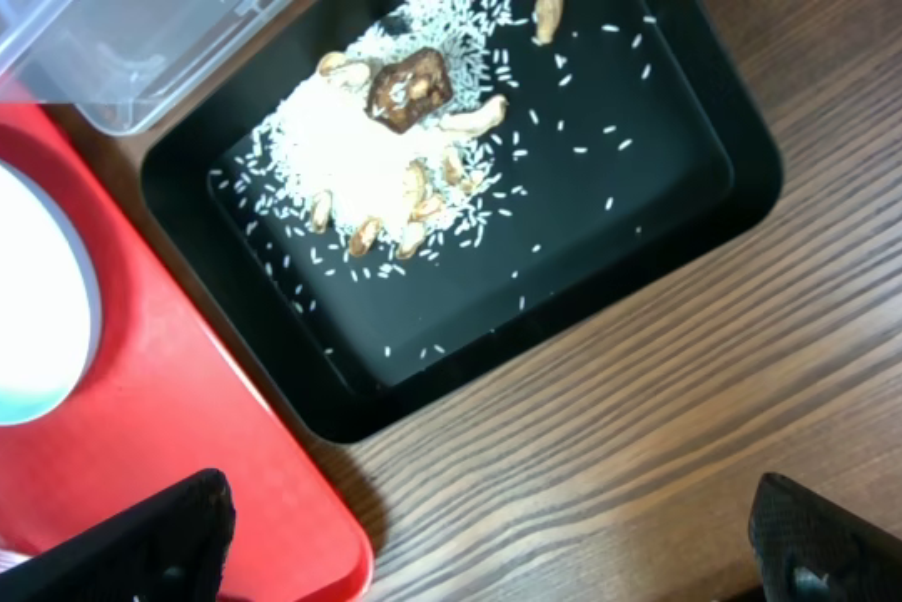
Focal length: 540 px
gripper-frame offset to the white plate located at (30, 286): Left by 29.7 cm / down by 6.4 cm / forward by 24.3 cm
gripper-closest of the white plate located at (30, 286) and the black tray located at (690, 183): The black tray
